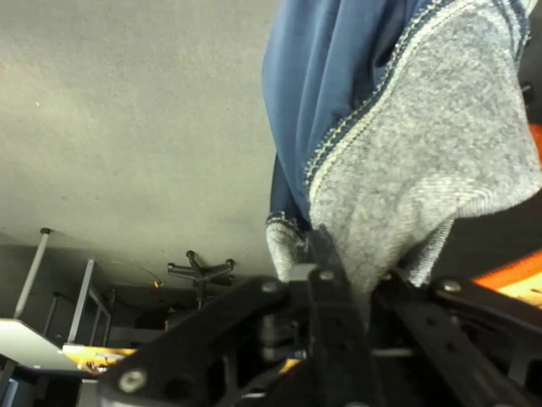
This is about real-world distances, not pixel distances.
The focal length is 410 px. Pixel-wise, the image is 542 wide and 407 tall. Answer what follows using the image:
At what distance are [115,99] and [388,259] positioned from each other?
2.158 m

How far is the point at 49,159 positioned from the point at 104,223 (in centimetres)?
74.2

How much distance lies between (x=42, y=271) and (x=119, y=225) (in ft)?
4.346

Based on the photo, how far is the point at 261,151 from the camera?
234.7 cm

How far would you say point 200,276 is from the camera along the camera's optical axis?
360.0 centimetres

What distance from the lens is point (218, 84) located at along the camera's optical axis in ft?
6.442

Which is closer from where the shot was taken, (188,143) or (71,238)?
(188,143)

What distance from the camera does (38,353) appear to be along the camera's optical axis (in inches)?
148.34

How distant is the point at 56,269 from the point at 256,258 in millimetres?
1913

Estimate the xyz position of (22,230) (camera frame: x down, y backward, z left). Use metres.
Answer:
(0.216, -3.176, 1.960)

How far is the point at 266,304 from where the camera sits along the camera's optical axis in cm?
11.2

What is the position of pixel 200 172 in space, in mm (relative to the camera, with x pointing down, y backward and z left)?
(-189, -2526, 437)

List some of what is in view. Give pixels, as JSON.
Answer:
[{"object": "coat", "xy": [425, 124]}]

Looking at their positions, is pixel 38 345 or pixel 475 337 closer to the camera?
pixel 475 337

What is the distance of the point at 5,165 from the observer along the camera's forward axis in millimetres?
2512

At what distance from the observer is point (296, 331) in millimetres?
125

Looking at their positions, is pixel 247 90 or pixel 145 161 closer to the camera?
pixel 247 90

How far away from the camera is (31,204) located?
286.9 centimetres
